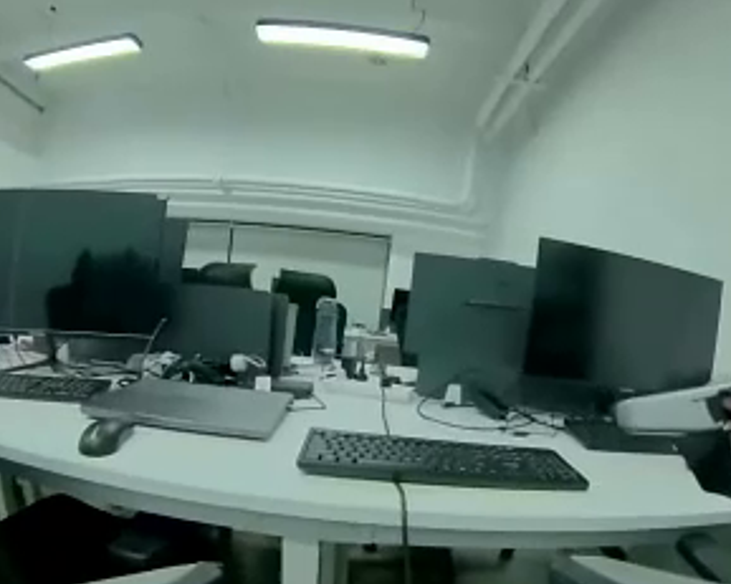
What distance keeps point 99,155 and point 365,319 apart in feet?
11.477

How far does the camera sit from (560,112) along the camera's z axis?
2.798 meters

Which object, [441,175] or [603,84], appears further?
[441,175]

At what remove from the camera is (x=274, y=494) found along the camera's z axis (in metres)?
0.412

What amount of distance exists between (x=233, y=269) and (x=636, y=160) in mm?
2148

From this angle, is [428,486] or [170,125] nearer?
[428,486]

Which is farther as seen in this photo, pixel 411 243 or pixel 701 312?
pixel 411 243

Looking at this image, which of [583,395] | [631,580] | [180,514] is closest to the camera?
[631,580]

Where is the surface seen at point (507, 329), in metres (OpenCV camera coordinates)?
(0.379, 0.093, 0.980)

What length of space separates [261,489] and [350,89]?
3.943m

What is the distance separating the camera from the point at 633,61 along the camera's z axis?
6.052 feet

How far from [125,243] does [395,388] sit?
772 millimetres

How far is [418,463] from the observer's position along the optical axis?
1.632 ft

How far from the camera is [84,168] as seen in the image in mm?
3848

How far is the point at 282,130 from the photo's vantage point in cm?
377.9

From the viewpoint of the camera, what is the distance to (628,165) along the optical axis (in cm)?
185.8

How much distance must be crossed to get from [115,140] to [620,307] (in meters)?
4.781

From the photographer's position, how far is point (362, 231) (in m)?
4.105

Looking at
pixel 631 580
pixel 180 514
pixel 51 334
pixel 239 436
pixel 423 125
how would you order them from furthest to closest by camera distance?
pixel 423 125 → pixel 51 334 → pixel 239 436 → pixel 180 514 → pixel 631 580

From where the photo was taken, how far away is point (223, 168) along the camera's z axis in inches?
150.89

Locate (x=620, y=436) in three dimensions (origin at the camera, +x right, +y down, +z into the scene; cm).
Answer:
(57.8, 30.3, 70.7)

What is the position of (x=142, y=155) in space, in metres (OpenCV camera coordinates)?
(-2.330, -1.518, 3.827)

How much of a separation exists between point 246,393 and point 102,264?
48.4 cm
